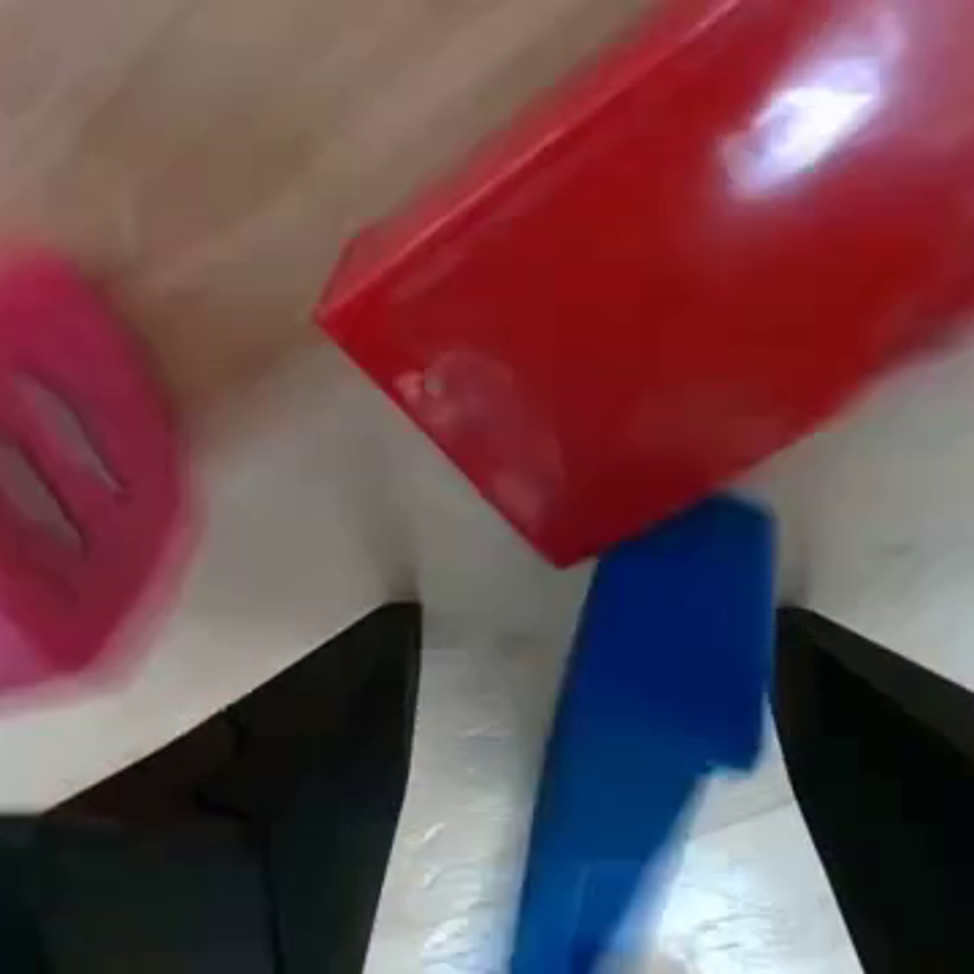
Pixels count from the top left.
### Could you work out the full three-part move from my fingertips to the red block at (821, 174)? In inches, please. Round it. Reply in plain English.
0 inches right, 2 inches up and 1 inch back in the gripper frame.

